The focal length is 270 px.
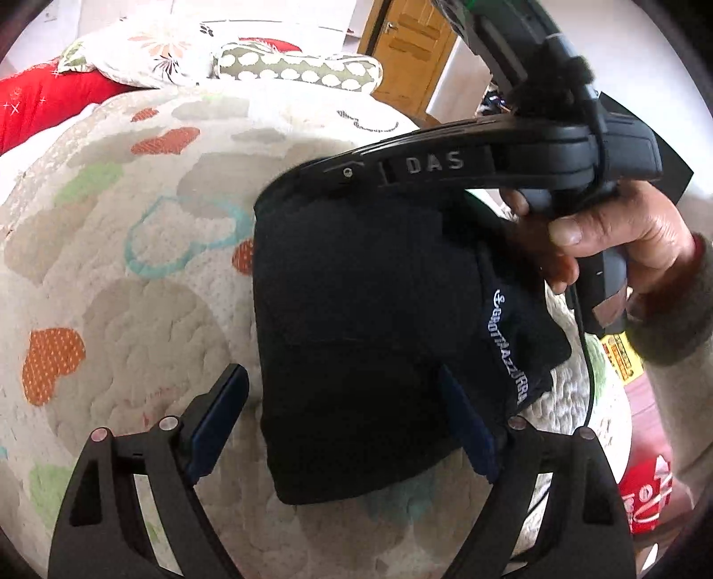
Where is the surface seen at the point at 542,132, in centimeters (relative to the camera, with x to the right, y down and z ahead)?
(5.7, -4.5, 5.3)

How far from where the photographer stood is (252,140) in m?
0.277

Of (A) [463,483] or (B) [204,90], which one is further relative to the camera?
(B) [204,90]

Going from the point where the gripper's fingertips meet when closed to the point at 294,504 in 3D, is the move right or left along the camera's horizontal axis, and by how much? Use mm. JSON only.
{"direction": "left", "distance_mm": 20}

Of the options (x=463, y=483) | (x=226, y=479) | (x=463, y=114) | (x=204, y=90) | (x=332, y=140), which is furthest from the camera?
(x=463, y=114)

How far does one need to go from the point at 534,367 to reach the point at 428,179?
0.422ft

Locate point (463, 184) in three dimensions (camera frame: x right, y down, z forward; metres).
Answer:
(0.037, -0.033, 0.076)

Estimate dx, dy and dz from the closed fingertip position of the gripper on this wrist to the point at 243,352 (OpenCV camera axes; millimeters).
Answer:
(-52, -3, 4)

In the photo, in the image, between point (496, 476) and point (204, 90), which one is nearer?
point (496, 476)

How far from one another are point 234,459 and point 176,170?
0.253 meters

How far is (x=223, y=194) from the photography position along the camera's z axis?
0.205 m

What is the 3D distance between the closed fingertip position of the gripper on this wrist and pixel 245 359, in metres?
0.050

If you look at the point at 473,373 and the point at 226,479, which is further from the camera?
the point at 473,373

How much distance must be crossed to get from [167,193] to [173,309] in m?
0.124

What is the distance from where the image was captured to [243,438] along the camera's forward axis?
0.108 meters

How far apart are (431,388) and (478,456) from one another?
51mm

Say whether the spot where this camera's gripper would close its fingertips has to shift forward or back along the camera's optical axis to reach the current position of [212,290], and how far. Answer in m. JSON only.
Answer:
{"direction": "forward", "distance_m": 0.021}

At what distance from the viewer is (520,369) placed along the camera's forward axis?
0.424ft

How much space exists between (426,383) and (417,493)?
0.060 meters

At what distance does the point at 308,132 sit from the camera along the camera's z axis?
0.320 metres

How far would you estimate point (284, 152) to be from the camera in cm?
27.0

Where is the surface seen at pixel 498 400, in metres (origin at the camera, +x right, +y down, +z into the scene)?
(0.083, 0.058, 0.121)

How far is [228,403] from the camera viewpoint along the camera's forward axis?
9.2cm

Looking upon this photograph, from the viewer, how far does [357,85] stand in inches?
21.39

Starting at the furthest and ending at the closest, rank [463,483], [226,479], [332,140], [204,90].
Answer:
1. [204,90]
2. [332,140]
3. [463,483]
4. [226,479]

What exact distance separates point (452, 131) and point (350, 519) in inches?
6.28

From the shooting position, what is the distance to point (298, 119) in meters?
0.349
